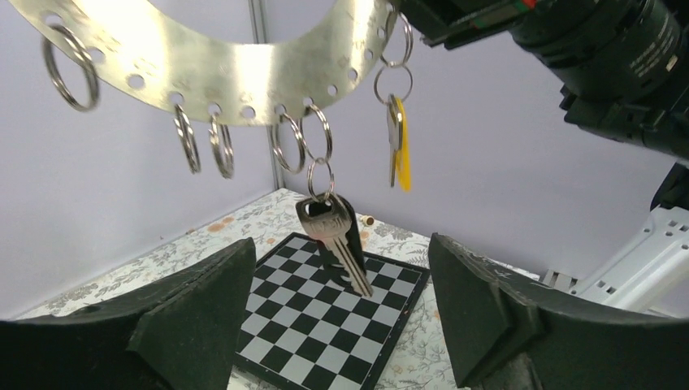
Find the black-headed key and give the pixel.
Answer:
[338, 236]

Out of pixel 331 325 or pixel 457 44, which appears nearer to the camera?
pixel 457 44

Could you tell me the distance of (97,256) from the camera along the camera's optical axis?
719mm

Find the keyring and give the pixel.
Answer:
(244,89)

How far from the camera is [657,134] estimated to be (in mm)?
220

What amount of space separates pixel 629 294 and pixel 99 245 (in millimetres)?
879

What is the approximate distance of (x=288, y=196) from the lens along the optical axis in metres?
1.002

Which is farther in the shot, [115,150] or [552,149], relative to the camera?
[115,150]

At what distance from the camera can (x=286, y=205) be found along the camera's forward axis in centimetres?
94.9

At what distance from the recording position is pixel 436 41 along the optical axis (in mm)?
183

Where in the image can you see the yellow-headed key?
[401, 154]

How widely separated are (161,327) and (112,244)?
2.662ft

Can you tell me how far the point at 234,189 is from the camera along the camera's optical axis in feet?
3.133

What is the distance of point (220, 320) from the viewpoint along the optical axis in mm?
104

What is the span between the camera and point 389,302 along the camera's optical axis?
1.899 feet

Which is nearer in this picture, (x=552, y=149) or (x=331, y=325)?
(x=331, y=325)

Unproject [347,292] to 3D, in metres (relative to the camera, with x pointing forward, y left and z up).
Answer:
(0.606, -0.002, -0.162)

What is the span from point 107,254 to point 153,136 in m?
0.270

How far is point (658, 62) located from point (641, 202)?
454 mm

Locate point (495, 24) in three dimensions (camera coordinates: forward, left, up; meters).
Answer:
(0.153, -0.066, 0.077)
